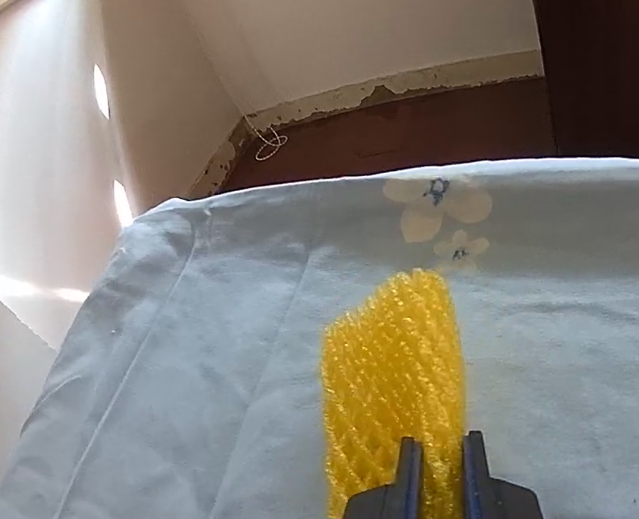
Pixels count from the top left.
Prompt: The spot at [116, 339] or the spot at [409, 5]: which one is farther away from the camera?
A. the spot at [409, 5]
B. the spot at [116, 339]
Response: A. the spot at [409, 5]

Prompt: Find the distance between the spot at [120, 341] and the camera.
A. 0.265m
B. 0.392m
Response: A. 0.265m

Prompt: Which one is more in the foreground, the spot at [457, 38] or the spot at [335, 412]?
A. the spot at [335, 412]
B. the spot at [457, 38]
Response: A. the spot at [335, 412]

